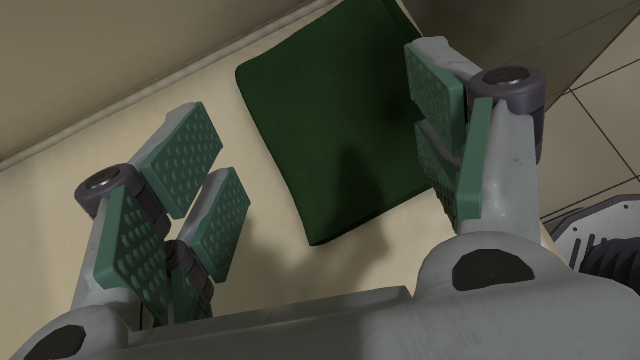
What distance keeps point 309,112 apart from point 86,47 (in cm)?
16.2

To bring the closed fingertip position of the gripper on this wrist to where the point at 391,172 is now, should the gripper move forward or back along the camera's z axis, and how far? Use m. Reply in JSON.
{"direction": "forward", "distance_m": 0.105}

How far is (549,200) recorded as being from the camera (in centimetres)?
99.6

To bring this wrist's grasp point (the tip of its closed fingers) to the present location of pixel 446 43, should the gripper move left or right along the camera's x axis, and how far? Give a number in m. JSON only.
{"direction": "right", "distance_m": 0.041}

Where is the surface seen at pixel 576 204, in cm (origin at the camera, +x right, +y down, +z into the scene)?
(71.9, 6.9, 98.0)

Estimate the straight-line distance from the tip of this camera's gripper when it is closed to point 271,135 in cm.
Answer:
13.1

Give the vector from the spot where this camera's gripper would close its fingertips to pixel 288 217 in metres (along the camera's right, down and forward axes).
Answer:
(-0.021, 0.038, 0.122)

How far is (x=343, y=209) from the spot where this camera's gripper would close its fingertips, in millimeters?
111

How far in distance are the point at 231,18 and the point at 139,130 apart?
0.121m

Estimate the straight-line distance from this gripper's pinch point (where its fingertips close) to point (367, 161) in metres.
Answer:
0.115

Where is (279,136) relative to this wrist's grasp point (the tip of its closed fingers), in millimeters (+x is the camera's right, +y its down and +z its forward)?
(-28, -20, 123)

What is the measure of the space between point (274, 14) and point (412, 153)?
0.161 meters

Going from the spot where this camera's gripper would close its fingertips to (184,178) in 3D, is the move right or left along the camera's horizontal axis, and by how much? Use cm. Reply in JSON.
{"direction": "left", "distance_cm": 4.1}

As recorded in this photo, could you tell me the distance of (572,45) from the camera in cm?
59.1

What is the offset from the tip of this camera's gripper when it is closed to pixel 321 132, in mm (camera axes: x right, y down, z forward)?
(2, -23, 122)

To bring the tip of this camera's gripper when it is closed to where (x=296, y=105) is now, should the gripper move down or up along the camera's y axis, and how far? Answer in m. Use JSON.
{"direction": "up", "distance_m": 0.044}

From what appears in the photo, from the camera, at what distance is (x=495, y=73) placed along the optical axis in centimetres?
7.8

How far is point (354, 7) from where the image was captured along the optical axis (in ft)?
0.874

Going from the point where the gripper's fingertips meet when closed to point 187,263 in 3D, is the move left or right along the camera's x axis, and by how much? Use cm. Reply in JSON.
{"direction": "left", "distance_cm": 4.0}

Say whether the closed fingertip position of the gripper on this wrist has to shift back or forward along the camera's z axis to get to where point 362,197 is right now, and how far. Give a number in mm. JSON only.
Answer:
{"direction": "forward", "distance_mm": 105}
